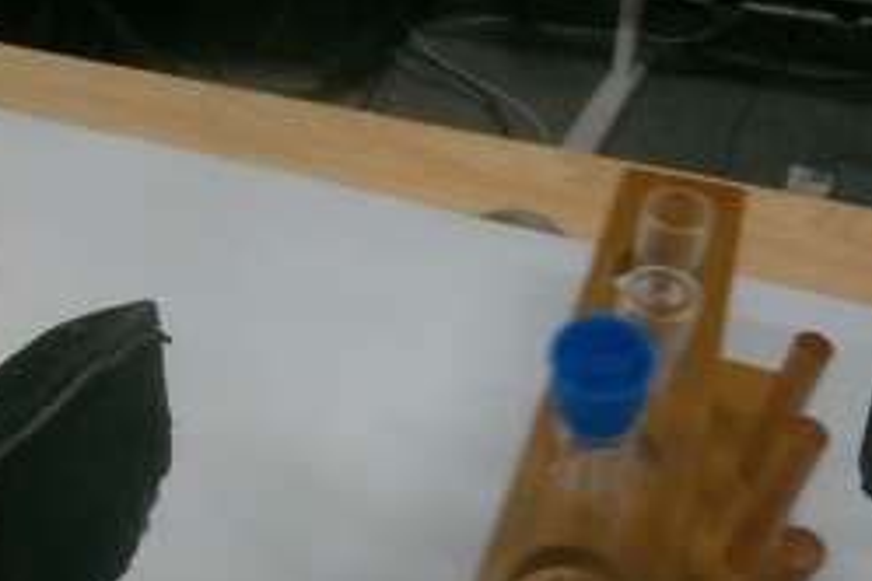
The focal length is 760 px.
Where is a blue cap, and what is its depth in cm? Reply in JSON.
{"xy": [600, 348], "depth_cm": 12.0}
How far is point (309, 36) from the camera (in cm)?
157.6
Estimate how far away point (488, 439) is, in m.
0.260
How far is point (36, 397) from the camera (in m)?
0.064
